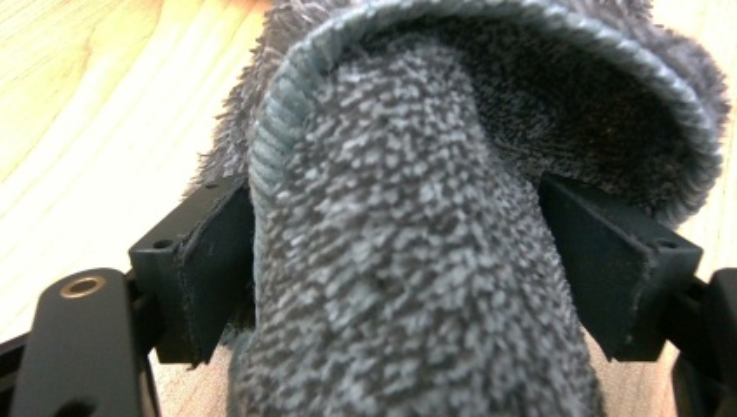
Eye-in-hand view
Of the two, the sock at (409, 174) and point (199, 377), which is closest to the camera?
the sock at (409, 174)
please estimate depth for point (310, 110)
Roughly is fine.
~0.06 m
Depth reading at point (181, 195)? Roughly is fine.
~0.11 m
